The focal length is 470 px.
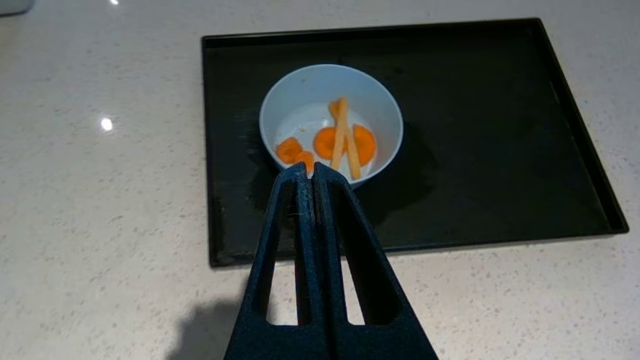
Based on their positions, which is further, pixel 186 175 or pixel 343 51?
pixel 343 51

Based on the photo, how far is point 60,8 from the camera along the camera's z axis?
506 mm

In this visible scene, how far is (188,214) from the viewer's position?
1.349ft

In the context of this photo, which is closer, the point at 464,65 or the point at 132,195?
the point at 132,195

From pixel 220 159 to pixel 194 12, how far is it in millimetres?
195

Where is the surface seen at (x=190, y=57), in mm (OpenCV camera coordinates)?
(-138, -129, 495)

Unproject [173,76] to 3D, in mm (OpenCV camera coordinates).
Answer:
(-152, -106, 481)

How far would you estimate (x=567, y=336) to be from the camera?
40.3cm

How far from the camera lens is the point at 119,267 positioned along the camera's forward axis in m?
0.38

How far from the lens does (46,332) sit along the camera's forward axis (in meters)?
0.35

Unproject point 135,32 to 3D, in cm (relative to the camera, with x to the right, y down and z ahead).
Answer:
(-20.1, -16.0, 50.2)

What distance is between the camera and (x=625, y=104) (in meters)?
0.53

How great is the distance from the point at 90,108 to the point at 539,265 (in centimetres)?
44.1

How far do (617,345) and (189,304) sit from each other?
35.0 cm

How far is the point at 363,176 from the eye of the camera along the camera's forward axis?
423mm

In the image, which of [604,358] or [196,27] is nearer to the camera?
[604,358]

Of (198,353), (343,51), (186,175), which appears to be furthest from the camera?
(343,51)

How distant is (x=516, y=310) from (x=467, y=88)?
0.743ft

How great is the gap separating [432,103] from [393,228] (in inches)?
5.71

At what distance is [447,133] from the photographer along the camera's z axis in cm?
48.0

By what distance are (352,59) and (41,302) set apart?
0.38 metres

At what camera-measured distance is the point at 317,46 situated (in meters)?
0.51

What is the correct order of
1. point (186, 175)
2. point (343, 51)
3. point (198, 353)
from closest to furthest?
1. point (198, 353)
2. point (186, 175)
3. point (343, 51)
